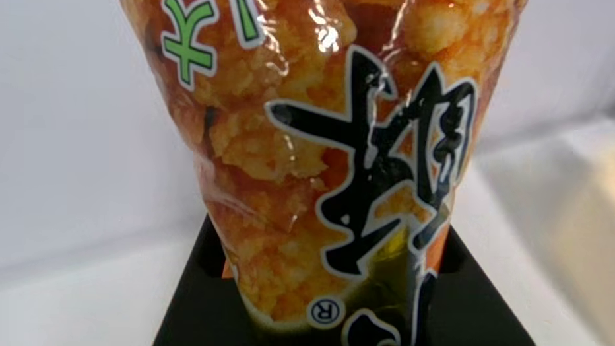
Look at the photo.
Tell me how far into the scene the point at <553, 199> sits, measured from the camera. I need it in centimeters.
42.8 cm or so.
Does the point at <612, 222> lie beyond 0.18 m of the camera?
yes
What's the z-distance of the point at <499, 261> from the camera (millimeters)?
Close to 395 mm.
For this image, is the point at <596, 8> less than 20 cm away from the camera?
no
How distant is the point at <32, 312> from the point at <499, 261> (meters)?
I get 0.450 m.
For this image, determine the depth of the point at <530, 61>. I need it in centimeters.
About 40.3 cm from the camera.
